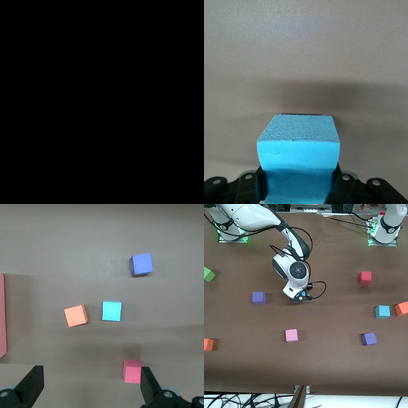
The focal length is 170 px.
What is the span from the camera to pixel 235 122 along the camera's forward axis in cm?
18.9

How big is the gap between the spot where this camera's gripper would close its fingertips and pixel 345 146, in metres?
0.058

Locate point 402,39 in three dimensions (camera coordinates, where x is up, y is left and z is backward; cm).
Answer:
(6.2, -9.5, -15.7)

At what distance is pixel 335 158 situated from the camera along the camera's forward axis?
11.6cm

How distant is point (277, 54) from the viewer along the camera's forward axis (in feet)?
0.544

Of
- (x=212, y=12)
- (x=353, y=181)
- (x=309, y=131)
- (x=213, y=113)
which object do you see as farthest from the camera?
(x=213, y=113)

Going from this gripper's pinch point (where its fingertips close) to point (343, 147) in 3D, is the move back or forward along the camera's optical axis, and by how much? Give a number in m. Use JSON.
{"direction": "forward", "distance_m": 0.029}

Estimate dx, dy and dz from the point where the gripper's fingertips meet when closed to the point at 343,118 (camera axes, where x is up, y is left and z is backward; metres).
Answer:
(0.042, -0.045, -0.019)

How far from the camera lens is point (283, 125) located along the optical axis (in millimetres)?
143

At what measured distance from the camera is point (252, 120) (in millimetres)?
187

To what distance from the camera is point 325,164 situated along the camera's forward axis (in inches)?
4.63

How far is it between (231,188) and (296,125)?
6.4cm

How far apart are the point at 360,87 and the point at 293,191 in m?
0.117

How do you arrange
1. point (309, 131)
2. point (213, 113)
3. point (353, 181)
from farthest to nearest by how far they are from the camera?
point (213, 113) → point (309, 131) → point (353, 181)

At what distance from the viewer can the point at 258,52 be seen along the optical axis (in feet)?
0.544

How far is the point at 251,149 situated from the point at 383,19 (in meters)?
0.199

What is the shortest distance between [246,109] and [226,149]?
0.059 m

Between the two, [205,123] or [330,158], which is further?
[205,123]

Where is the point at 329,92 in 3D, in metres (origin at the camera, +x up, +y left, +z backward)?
(0.010, -0.025, -0.175)

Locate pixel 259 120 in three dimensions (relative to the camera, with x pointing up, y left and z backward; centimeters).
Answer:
(-2.1, 5.3, -18.7)

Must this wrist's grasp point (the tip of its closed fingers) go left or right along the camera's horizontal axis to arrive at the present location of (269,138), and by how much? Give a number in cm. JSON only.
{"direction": "left", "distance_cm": 2.3}

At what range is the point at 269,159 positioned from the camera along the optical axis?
0.119m

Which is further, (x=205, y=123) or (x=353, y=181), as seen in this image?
(x=205, y=123)

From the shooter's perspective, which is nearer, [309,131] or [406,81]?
[309,131]

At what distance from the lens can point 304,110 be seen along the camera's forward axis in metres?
0.181

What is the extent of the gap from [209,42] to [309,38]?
0.098 meters

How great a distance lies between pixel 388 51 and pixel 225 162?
223 mm
